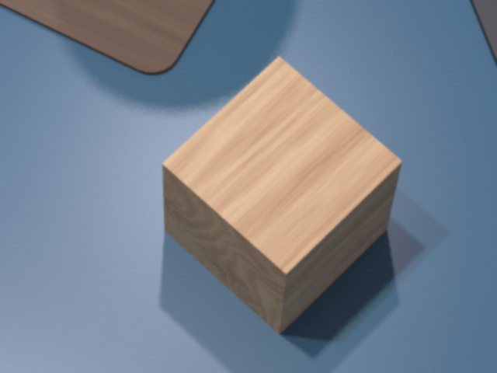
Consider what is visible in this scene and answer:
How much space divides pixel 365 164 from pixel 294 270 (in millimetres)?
44

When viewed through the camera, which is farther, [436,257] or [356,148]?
[436,257]

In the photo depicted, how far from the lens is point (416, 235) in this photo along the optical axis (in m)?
0.715

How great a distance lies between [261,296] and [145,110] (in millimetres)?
92

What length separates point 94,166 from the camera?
0.723 m

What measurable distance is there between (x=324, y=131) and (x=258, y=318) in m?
0.075

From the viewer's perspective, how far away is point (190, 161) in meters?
0.663

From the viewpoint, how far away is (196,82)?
738 millimetres

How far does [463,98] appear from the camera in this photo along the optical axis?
0.738m

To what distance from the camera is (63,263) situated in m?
0.707

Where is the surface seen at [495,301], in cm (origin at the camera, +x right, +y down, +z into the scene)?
(8.7, 4.1, 70.5)

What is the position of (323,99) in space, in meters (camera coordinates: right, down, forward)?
(0.025, -0.029, 0.673)

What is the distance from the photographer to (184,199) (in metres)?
0.671

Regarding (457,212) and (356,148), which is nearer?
(356,148)

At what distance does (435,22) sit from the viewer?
75.1 centimetres

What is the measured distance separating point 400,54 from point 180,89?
0.083 meters

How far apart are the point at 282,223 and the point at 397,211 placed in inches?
3.05

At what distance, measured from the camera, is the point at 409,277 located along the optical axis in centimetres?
70.8

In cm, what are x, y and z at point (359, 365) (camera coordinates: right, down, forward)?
(3.8, 6.2, 69.4)
